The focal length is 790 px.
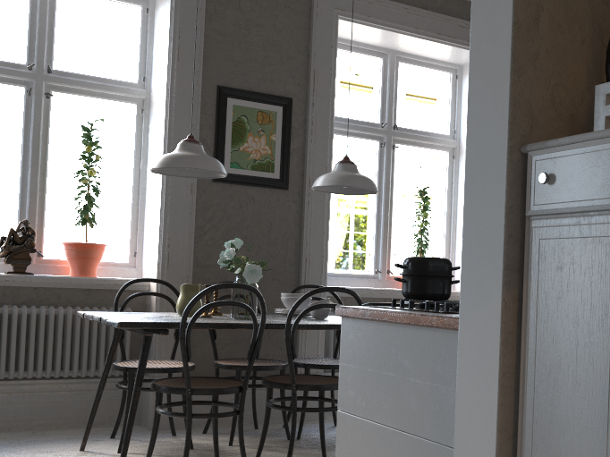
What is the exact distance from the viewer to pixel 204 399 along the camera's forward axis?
198 inches

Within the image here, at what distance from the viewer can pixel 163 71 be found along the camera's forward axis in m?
5.12

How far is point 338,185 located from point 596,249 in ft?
8.80

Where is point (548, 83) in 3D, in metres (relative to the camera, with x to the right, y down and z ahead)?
(0.61, -0.37, 1.97)

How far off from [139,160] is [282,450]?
7.08 feet

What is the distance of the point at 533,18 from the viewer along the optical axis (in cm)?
195

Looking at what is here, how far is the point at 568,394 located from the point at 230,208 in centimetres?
366

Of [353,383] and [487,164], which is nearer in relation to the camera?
[487,164]

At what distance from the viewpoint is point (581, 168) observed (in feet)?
5.67

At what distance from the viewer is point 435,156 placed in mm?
10678

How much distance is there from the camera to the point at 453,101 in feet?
21.2

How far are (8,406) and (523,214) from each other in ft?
12.4

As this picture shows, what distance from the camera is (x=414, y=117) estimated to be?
10555 mm

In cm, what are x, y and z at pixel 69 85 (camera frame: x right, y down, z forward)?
(-145, -88, 516)

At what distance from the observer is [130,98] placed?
5342mm

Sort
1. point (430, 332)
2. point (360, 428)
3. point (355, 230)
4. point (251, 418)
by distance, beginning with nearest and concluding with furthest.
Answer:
point (430, 332)
point (360, 428)
point (251, 418)
point (355, 230)

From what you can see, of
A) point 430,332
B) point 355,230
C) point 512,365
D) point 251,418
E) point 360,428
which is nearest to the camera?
point 512,365

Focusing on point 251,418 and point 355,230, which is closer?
point 251,418

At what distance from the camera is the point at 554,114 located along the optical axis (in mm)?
1971

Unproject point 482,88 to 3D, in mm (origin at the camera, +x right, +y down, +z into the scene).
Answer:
(456, -359, 2018)

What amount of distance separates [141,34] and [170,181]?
1081 millimetres

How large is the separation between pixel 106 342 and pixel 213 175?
144 cm
